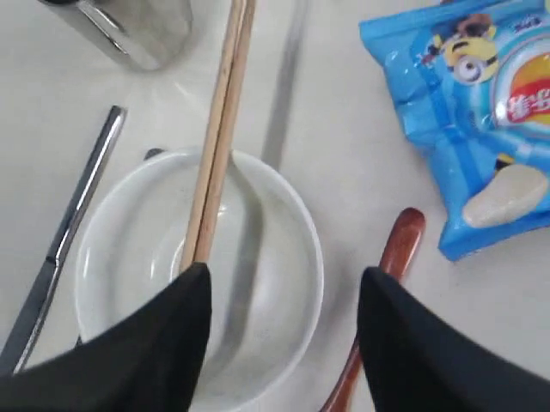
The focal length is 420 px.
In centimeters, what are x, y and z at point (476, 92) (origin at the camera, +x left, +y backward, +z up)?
(-9.2, -19.4, 4.4)

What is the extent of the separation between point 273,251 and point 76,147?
16.1 centimetres

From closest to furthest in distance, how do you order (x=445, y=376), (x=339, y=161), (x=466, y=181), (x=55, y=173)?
1. (x=445, y=376)
2. (x=466, y=181)
3. (x=339, y=161)
4. (x=55, y=173)

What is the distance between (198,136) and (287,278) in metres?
0.109

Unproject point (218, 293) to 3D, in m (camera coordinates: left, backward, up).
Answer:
(0.033, -0.253, -0.062)

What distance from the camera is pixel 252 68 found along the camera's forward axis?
0.907 feet

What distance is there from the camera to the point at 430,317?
8.9cm

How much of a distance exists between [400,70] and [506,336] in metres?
0.145

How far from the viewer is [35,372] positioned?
63 millimetres

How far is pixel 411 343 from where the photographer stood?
79mm

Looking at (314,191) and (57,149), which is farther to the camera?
(57,149)

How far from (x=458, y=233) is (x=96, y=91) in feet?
0.834

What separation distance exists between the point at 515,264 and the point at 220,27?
22.8 cm

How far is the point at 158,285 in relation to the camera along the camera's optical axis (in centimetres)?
25.9

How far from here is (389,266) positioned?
0.743ft

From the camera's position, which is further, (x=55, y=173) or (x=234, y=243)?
(x=55, y=173)

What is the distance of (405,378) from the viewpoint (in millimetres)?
82

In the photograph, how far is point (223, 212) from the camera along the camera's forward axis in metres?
0.259

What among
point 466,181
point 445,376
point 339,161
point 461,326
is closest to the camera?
point 445,376

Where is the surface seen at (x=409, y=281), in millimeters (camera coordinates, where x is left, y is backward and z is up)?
(-74, -233, -51)

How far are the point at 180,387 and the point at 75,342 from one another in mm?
218

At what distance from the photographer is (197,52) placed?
288 mm

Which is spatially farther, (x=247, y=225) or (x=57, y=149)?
(x=57, y=149)
